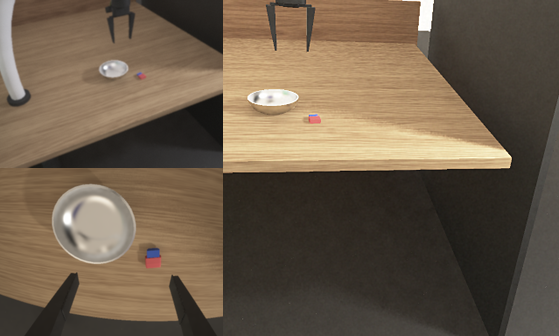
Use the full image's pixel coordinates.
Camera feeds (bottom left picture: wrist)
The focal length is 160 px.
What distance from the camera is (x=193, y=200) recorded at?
0.23 m

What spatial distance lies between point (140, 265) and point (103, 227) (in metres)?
0.10

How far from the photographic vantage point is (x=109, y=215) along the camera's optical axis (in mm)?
254

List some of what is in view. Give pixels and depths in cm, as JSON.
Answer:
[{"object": "bowl", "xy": [93, 224], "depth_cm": 26.5}, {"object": "plug", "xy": [153, 258], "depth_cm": 28.1}]

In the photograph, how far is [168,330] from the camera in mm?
1525

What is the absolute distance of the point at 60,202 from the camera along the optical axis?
22.0cm

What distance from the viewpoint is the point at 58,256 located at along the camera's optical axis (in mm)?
315

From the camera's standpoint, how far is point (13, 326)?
2002mm

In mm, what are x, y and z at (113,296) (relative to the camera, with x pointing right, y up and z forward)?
(5, -102, 361)

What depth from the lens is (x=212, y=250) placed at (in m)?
0.27

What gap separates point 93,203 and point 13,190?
16.1 cm

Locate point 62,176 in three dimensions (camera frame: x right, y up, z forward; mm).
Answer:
(-80, 118, 229)

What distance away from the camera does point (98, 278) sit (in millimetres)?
335

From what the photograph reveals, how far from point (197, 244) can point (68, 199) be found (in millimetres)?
237
